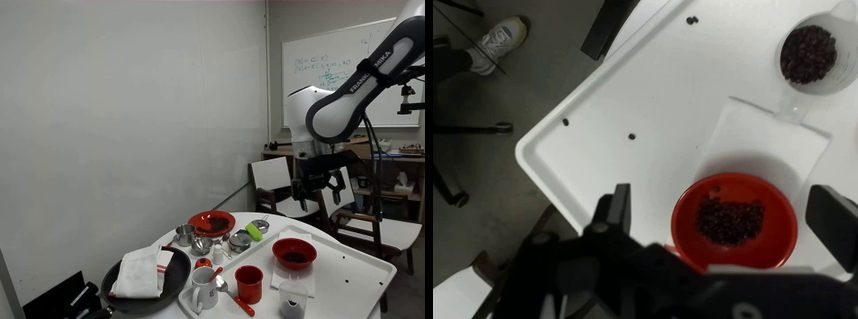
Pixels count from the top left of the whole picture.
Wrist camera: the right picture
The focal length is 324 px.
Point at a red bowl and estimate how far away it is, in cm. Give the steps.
Pixel: (771, 239)
Edge pixels: (670, 223), (796, 218)
Apparent span = √((796 - 670)² + (223 - 218)²) = 126 px
True span ≈ 16.6 cm
Distance = focal length × true span / apparent span = 324 × 16.6 / 126 = 42.7 cm
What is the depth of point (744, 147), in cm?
46.0
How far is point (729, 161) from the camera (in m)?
0.469
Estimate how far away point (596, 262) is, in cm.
11.1
